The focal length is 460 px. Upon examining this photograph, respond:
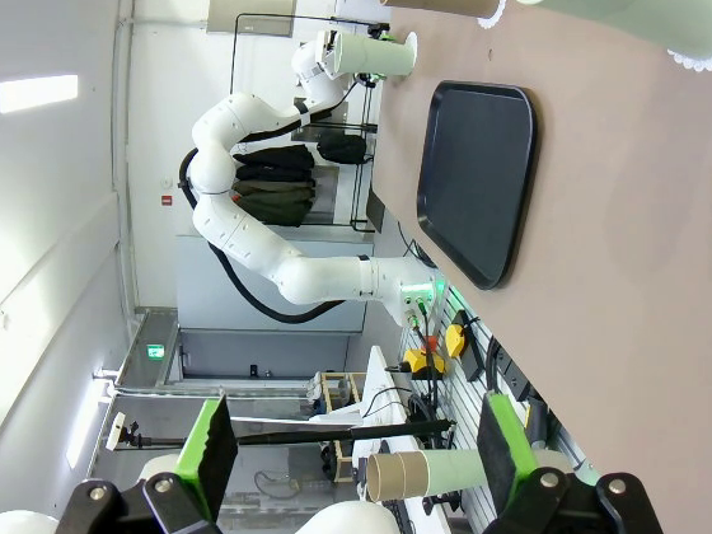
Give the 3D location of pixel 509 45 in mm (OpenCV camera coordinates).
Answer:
(201, -289, 526)

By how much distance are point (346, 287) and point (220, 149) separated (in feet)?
1.453

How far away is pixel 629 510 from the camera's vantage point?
0.076 metres

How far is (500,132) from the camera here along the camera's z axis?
1.846 feet

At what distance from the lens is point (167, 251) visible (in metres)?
4.384

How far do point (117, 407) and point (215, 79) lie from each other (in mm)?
3104

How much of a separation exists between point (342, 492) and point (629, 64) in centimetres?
472.8

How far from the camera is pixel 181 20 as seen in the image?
351.0 centimetres

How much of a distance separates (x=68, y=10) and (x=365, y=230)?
11.165 feet

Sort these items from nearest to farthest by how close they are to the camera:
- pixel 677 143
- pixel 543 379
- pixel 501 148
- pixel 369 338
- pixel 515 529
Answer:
1. pixel 515 529
2. pixel 677 143
3. pixel 543 379
4. pixel 501 148
5. pixel 369 338

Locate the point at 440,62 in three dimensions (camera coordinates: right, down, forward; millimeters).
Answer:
(154, -367, 759)

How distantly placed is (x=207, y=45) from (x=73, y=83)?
145.0 cm

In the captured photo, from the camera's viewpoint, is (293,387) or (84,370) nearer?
(84,370)

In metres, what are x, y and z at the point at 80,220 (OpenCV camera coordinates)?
(-2.095, -0.364, 3.042)

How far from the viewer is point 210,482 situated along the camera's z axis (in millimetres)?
105

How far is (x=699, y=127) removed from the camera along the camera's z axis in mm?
260

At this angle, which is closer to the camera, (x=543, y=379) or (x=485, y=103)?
(x=543, y=379)

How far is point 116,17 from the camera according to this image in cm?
310.3

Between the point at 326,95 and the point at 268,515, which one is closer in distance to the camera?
the point at 326,95

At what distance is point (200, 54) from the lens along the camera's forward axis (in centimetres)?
368.6

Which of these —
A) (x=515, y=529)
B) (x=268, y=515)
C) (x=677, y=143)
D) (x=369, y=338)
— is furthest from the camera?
(x=369, y=338)

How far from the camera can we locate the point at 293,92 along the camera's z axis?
4.024 m

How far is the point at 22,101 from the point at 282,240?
213.9 centimetres
